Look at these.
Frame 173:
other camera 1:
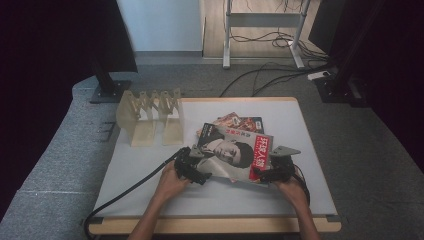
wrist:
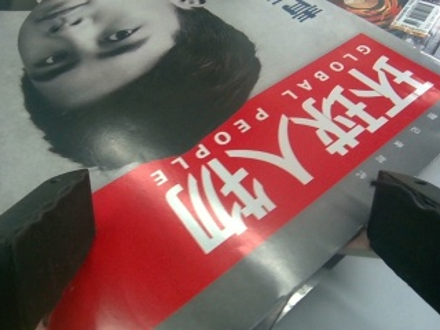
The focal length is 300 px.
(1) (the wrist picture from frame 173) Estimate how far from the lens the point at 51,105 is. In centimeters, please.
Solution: 12.9 cm
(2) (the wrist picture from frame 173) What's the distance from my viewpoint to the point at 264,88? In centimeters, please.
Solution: 13.3 cm
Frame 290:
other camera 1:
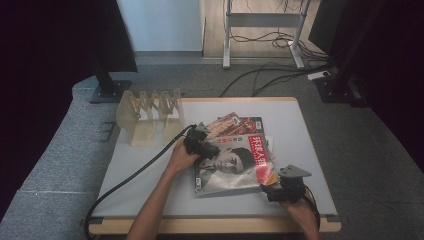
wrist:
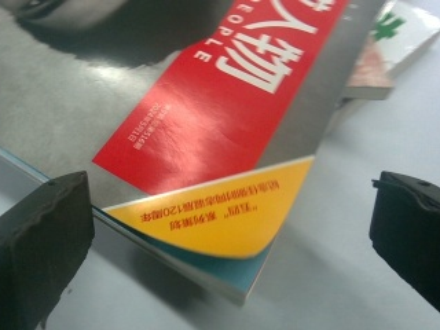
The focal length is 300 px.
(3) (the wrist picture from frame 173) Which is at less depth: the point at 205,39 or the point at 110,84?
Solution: the point at 110,84
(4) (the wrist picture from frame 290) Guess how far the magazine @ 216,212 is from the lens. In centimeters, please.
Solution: 9.7 cm
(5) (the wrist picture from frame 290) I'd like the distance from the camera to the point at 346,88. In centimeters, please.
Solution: 12.4 cm
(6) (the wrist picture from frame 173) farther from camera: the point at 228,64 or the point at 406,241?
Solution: the point at 228,64
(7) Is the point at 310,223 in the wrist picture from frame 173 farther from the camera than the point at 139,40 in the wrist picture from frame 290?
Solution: nope
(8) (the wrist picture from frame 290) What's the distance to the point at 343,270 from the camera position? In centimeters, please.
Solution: 11.5 cm
